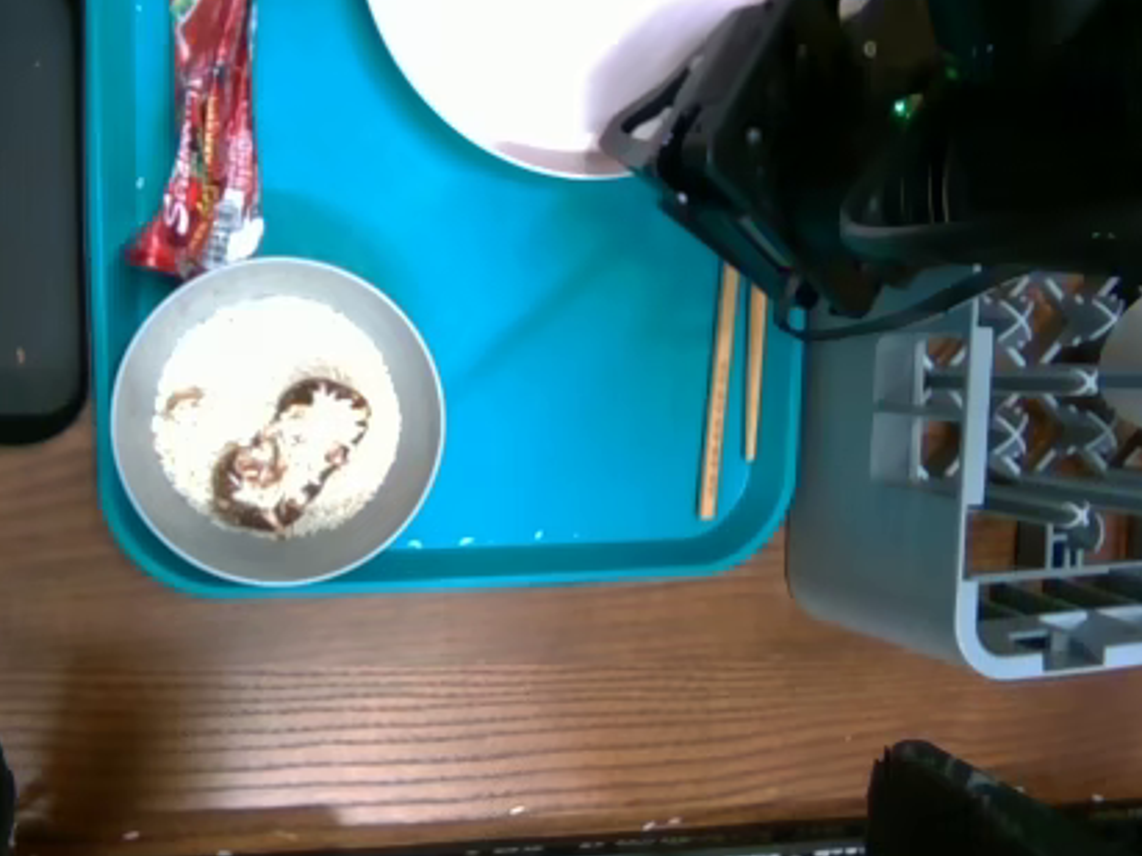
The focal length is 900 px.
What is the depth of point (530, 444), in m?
0.397
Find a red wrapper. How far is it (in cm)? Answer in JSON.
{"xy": [203, 234], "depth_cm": 32.4}
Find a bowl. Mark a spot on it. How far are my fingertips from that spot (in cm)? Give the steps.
Where the fingertips would meet: at (434, 775), depth ≈ 9.5 cm
Bowl: at (253, 560), depth ≈ 34.0 cm
Ahead = object depth - fingertip depth = 34.0 - 9.5 = 24.5 cm
Right of the fingertips ≈ -7.1 cm
Down from the fingertips ≈ 0.5 cm
Distance = √(ahead² + right² + down²) = √(24.5² + (-7.1)² + 0.5²) = 25.5 cm
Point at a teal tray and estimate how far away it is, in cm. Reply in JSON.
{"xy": [547, 278], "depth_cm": 39.1}
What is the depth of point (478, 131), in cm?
36.5
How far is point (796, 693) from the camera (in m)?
0.441
